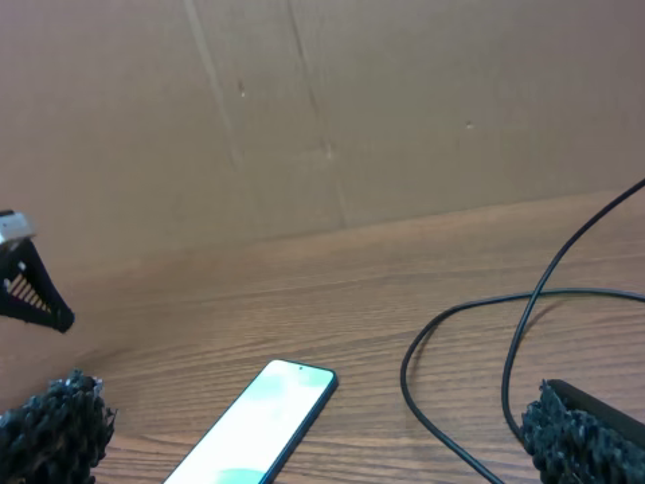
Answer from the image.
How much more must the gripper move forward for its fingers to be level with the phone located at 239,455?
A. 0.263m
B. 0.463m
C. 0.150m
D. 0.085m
C
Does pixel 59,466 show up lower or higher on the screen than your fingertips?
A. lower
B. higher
A
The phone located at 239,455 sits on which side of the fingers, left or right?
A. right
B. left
B
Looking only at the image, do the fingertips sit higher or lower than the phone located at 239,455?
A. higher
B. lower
A
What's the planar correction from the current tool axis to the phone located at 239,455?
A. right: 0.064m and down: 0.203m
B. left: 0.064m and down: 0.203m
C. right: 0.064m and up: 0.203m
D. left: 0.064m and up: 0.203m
B
